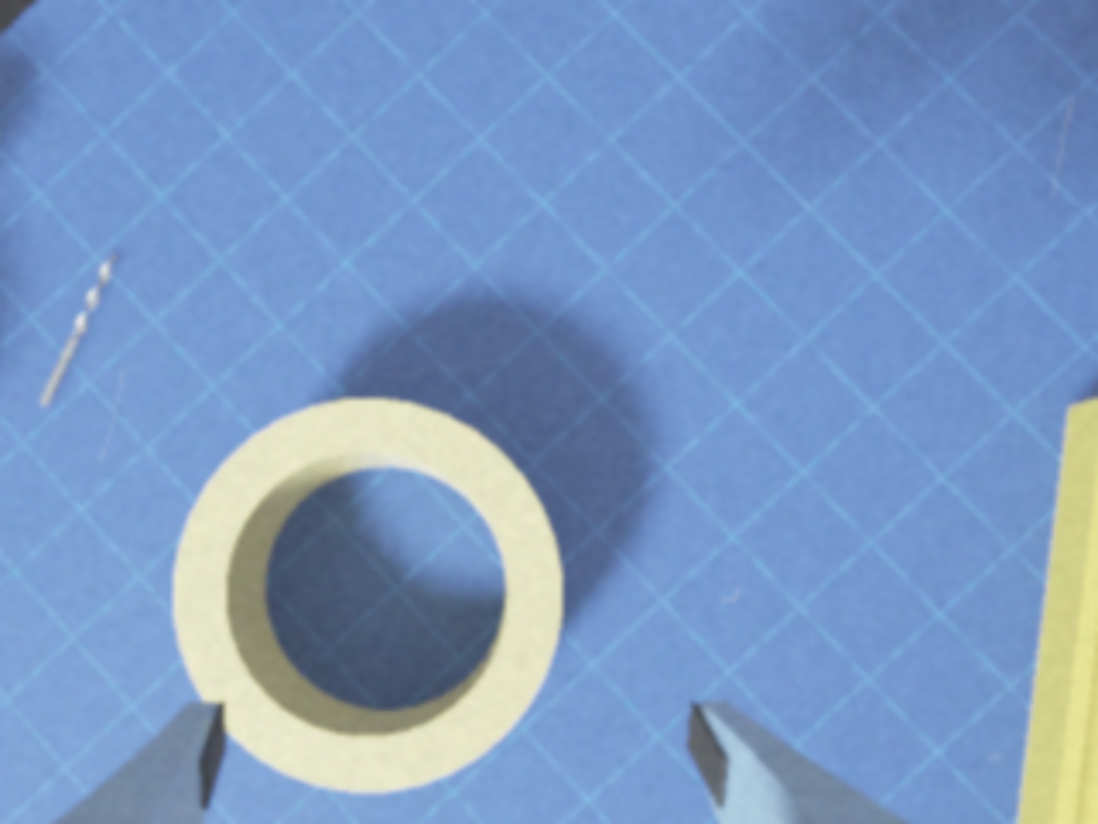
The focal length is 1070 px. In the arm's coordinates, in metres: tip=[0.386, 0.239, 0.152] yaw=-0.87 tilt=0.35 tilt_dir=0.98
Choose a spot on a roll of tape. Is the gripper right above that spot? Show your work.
Roll of tape: pixel (247, 641)
Spot straight below the gripper: (481, 636)
Gap right in the picture ≈ -0.065 m
Gap up in the picture ≈ 0.001 m
Picture right, in the arm's axes = (cos(yaw), sin(yaw)) = (cos(-0.87), sin(-0.87)) = (0.645, -0.764)
Picture up, in the arm's axes = (-sin(yaw), cos(yaw)) = (0.764, 0.645)
Move = gap right * picture right + gap up * picture up = -0.065 * (0.645, -0.764) + 0.001 * (0.764, 0.645) = (-0.041, 0.050) m
New position = tip + move = (0.386, 0.239) + (-0.041, 0.050) = (0.345, 0.289) m
Length of the move = sqrt((-0.041)^2 + 0.050^2) = 0.065 m
Lined up (within 0.02 m)? 0.065 >= 0.02, so no
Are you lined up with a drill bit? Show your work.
Drill bit: pixel (76, 340)
Spot straight below the gripper: (481, 636)
Gap right in the picture ≈ -0.129 m
Gap up in the picture ≈ 0.093 m
Picture right, in the arm's axes = (cos(yaw), sin(yaw)) = (cos(-0.87), sin(-0.87)) = (0.645, -0.764)
Picture up, in the arm's axes = (-sin(yaw), cos(yaw)) = (0.764, 0.645)
Move = gap right * picture right + gap up * picture up = -0.129 * (0.645, -0.764) + 0.093 * (0.764, 0.645) = (-0.012, 0.159) m
New position = tip + move = (0.386, 0.239) + (-0.012, 0.159) = (0.374, 0.398) m
Length of the move = sqrt((-0.012)^2 + 0.159^2) = 0.159 m
Lined up (within 0.02 m)? 0.159 >= 0.02, so no
